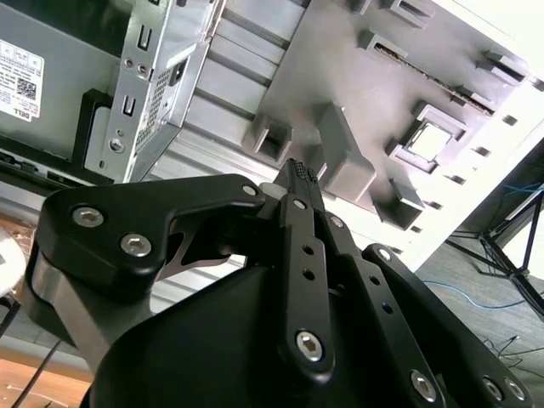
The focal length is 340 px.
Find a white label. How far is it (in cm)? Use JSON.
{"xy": [21, 67], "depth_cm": 18.8}
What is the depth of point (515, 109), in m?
0.346
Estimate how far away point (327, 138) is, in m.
0.303
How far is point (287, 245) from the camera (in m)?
0.092
